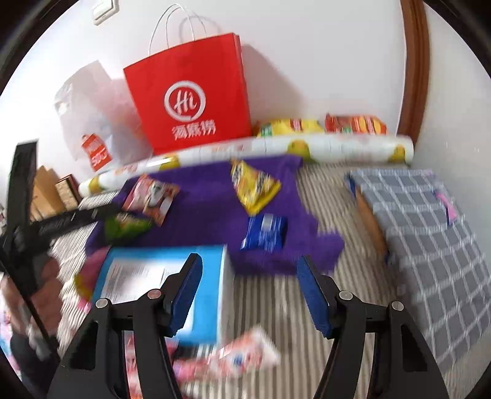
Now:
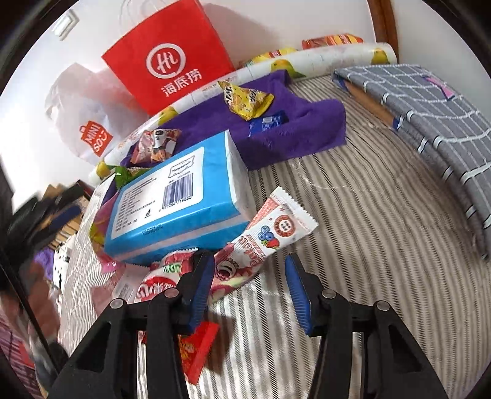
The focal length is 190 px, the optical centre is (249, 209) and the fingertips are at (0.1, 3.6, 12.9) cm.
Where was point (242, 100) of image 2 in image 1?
[248, 185]
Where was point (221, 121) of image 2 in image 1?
[222, 194]
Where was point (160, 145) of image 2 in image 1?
[155, 204]
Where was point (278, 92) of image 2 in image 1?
[287, 185]
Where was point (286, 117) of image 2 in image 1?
[286, 227]
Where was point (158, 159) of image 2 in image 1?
[150, 216]
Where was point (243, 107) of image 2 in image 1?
[247, 193]
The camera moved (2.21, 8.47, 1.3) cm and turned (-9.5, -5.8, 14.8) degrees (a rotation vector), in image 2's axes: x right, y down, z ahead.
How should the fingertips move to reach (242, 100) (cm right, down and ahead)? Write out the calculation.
In image 1: (248, 185)
Lens distortion: too large to triangulate
Depth by eye ≈ 25.4 cm
Right of the camera ≈ -1.1 cm
Down from the camera ≈ -16.6 cm
From the fingertips = (right, down, depth) − fingertips = (-1.1, -16.6, 25.4) − (0.1, 3.6, 12.9) = (-1.2, -20.2, 12.5) cm
Between the fingers? no
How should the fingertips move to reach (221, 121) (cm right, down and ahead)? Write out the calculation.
In image 1: (222, 194)
Lens distortion: too large to triangulate
Depth by eye ≈ 30.3 cm
Right of the camera ≈ -5.0 cm
Down from the camera ≈ -15.4 cm
From the fingertips = (right, down, depth) − fingertips = (-5.0, -15.4, 30.3) − (0.1, 3.6, 12.9) = (-5.1, -19.0, 17.4) cm
Between the fingers? no
